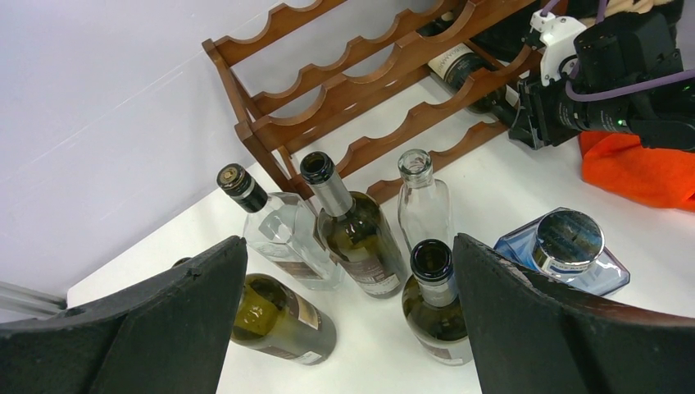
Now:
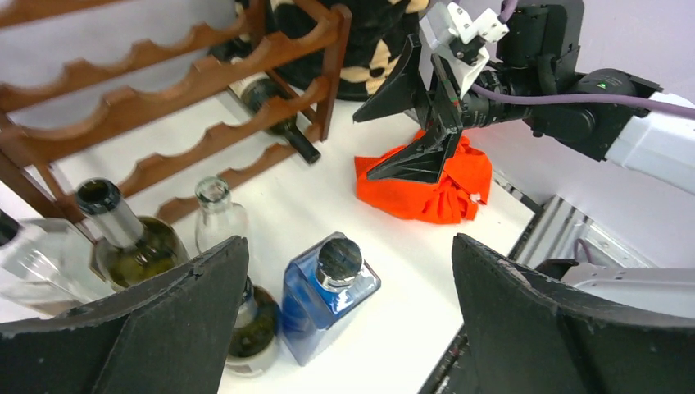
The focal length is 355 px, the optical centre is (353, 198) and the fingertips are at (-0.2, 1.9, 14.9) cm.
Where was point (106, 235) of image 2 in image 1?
[323, 206]
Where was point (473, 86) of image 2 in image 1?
out of view
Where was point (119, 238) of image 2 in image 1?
[333, 207]
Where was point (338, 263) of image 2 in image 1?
[566, 241]
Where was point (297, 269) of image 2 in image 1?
[507, 248]
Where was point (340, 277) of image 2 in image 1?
[569, 259]
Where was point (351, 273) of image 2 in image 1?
[585, 256]
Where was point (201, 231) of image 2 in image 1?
[403, 207]
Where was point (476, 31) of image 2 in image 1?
out of view
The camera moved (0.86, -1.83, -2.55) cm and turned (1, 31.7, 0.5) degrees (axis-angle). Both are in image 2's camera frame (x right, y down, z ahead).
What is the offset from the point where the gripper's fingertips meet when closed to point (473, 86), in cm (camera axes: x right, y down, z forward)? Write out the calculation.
Same point in image 1: out of view, so can't triangulate
Depth by eye ≈ 35.2 cm
Right of the camera = (x - centre x) * depth / focal length = (473 - 353) * 35.2 / 355 = 11.9 cm
Down from the camera = (y - centre y) * depth / focal length = (86 - 198) * 35.2 / 355 = -11.1 cm
From the fingertips = (right, down, depth) - fingertips = (11.9, -11.1, 35.2) - (-0.2, 1.9, 14.9) = (12.1, -13.0, 20.3) cm
Between the fingers? no
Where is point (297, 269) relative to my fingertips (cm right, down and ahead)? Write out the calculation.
Same point in image 1: (507, 248)
Lens distortion: small
With the camera's turn undone = (507, 248) rotated by (-1, -31.7, -0.5) degrees = (302, 250)
Disparity in y = 250 - 269 = -19 px
Pixels from centre = 250 - 198 = 52 px
Depth = (focal length * move down - pixels from centre * move ahead) / disparity = (355 * (-1.83) - 52 * (-2.55)) / (-19) = (-649.65 - (-132.6)) / (-19) = -517.05 / (-19) = 27.2 cm
Right of the camera = (x - centre x) * depth / focal length = (297 - 353) * 27.2 / 355 = -4.3 cm
Down from the camera = (y - centre y) * depth / focal length = (269 - 198) * 27.2 / 355 = 5.4 cm
From the fingertips = (right, down, depth) - fingertips = (-4.3, 5.4, 27.2) - (-0.2, 1.9, 14.9) = (-4.1, 3.5, 12.3) cm
Between the fingers? no
